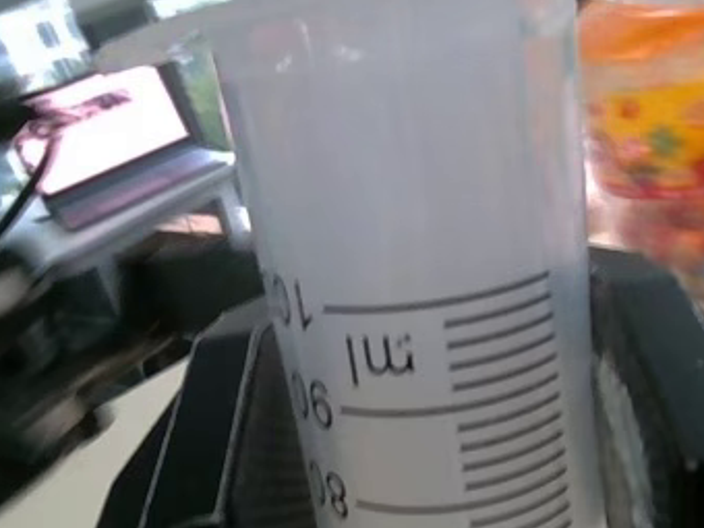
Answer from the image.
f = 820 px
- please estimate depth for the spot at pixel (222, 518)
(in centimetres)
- 6.2 centimetres
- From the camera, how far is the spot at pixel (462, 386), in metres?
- 0.075 metres
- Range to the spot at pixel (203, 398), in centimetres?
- 7.4 centimetres
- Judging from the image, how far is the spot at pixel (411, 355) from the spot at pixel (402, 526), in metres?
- 0.018 metres
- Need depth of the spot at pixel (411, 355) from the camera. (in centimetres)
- 7.4 centimetres
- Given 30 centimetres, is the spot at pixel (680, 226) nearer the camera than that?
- no
